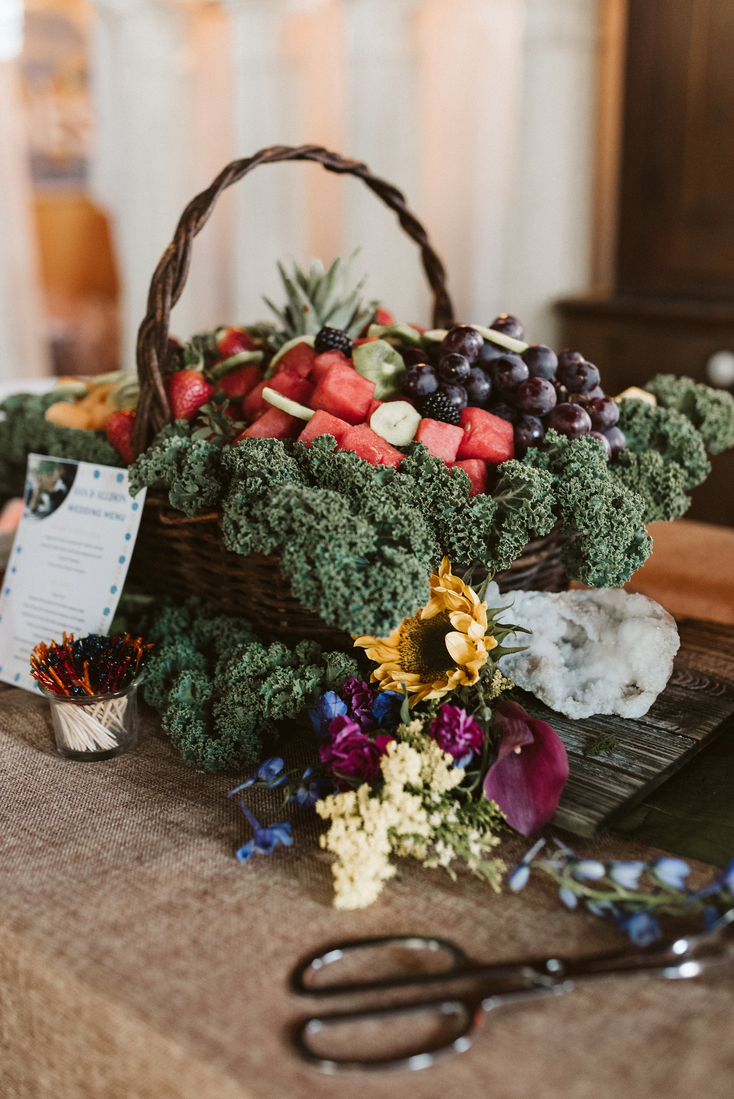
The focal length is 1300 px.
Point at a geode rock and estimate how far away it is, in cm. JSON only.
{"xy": [589, 649], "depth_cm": 92.9}
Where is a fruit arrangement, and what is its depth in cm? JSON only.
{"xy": [380, 383], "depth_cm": 100.8}
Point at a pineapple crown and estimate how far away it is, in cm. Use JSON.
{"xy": [322, 300], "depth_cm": 117.6}
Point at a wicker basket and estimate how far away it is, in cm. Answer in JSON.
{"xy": [198, 536], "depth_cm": 97.8}
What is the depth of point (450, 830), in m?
0.785
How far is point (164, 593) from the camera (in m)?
1.090
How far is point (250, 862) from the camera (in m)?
0.794
